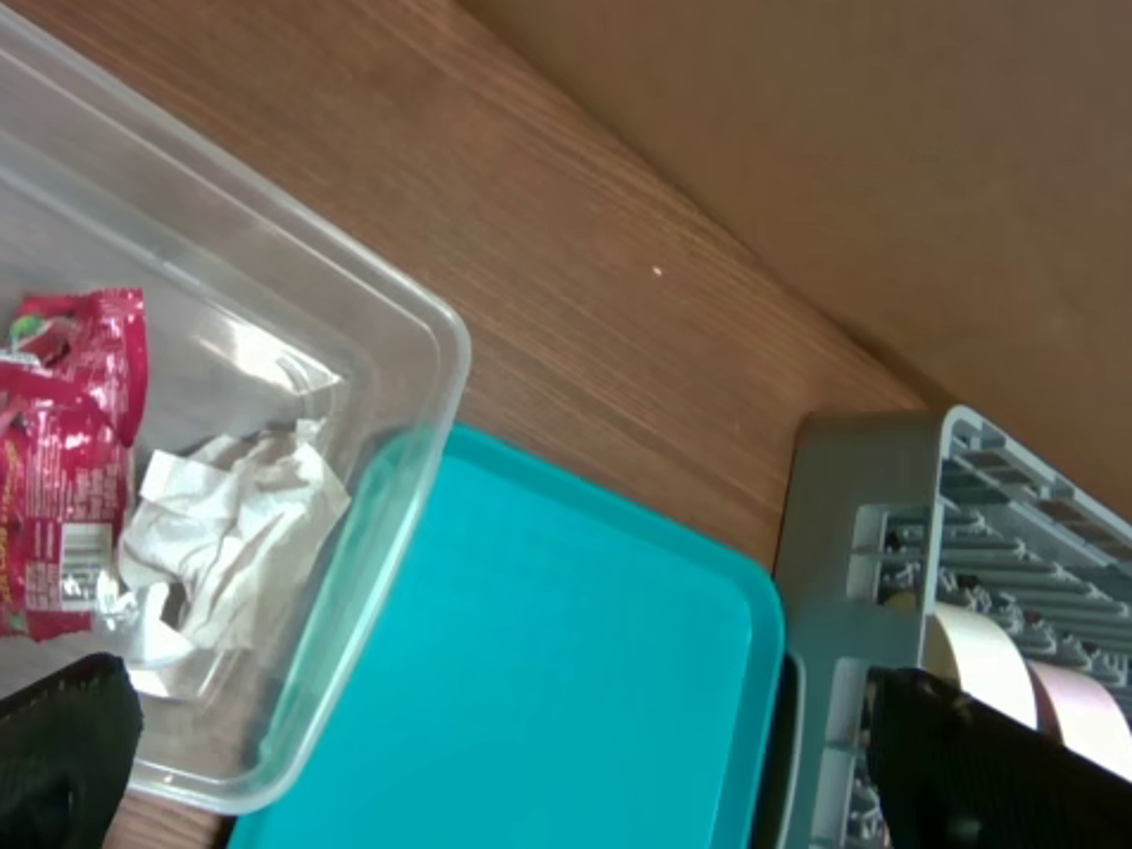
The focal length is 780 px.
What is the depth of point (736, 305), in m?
0.531
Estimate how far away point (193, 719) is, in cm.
32.4
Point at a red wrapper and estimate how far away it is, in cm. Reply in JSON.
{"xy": [24, 491], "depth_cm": 27.8}
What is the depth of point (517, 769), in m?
0.399
